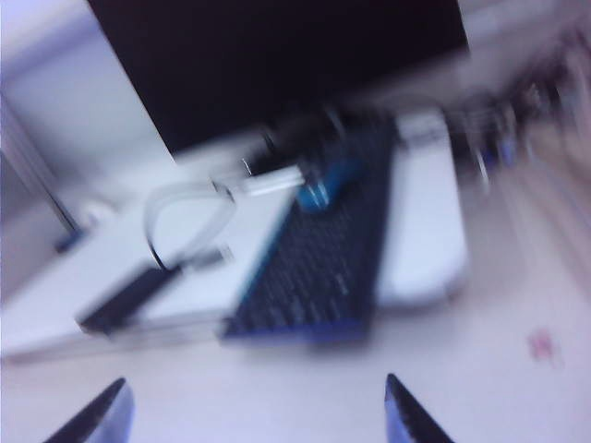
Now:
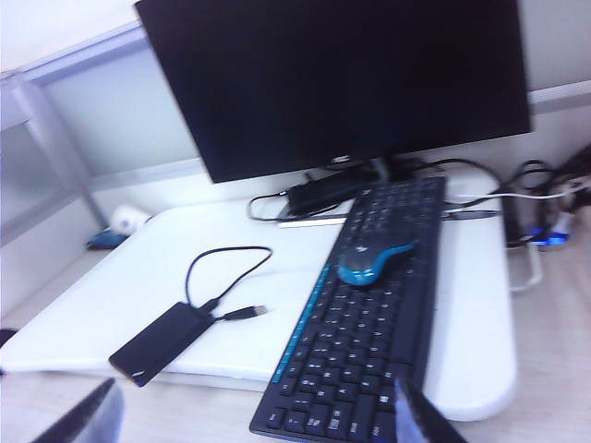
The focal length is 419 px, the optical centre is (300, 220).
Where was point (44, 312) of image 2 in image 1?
[15, 303]
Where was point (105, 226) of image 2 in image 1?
[73, 227]
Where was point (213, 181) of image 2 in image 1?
[172, 154]
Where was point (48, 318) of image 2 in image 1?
[19, 307]
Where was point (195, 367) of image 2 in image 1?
[167, 315]
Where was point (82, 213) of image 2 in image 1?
[48, 215]
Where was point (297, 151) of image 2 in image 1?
[252, 111]
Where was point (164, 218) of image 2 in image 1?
[131, 206]
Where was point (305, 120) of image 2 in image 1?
[254, 77]
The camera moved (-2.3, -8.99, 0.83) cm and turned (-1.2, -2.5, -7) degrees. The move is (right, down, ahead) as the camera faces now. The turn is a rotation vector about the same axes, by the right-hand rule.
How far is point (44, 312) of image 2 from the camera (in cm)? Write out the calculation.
Match in image 1: (15, 303)
Lens distortion: small
Without the rotation = (15, 303) rotated by (1.2, 2.5, 7) degrees = (35, 259)
Parallax in y = 259 - 312 = -53 px
Pixels from centre = 259 - 220 = 39 px
Depth = (focal length * move down - pixels from centre * move ahead) / parallax = (419 * (-8.99) - 39 * 0.83) / (-53) = (-3766.81 - 32.37) / (-53) = -3799.18 / (-53) = 71.7 cm
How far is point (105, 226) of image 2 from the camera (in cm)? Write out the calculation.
Match in image 1: (73, 227)
Lens distortion: small
Without the rotation = (73, 227) rotated by (1.2, 2.5, 7) degrees = (97, 192)
Parallax in y = 192 - 226 = -34 px
Pixels from centre = 192 - 220 = -28 px
Depth = (focal length * move down - pixels from centre * move ahead) / parallax = (419 * (-8.99) - (-28) * 0.83) / (-34) = (-3766.81 - (-23.24)) / (-34) = -3743.57 / (-34) = 110.1 cm
